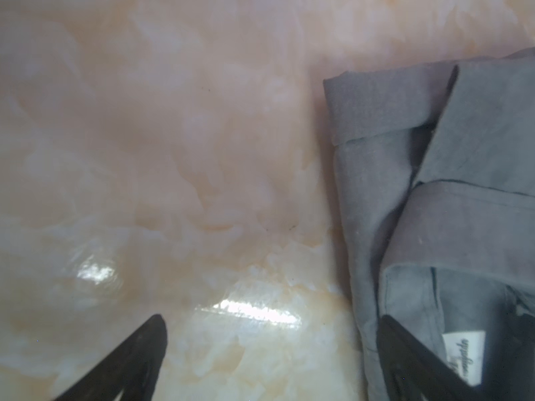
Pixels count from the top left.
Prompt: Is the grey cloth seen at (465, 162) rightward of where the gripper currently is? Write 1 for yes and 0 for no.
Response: 1

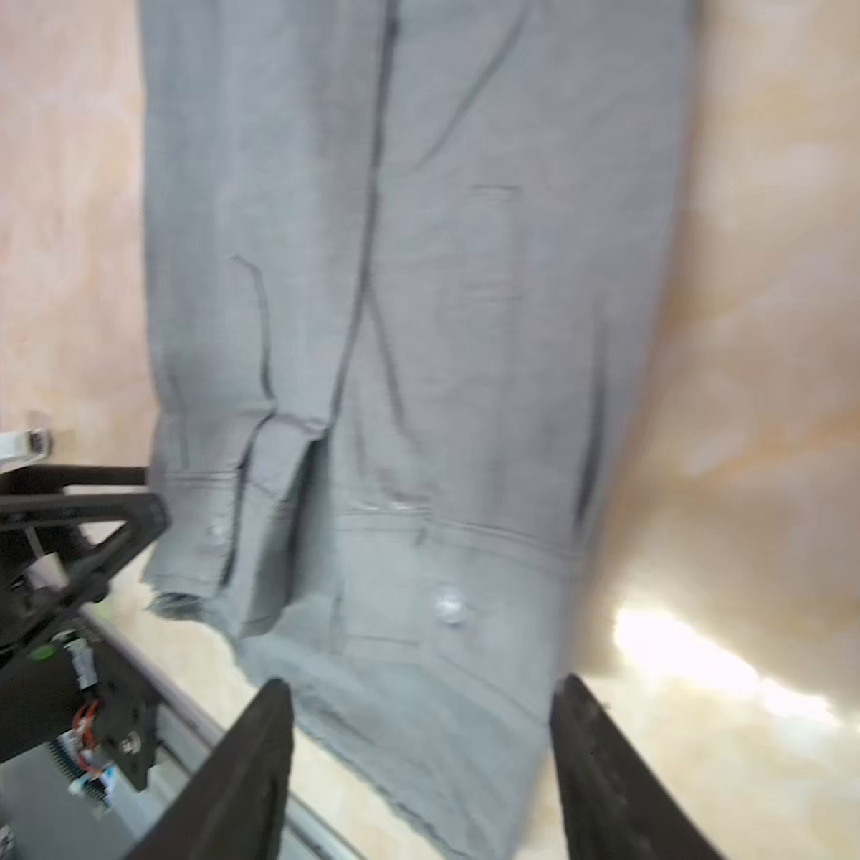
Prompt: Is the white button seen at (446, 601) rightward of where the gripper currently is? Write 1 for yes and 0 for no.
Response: 1

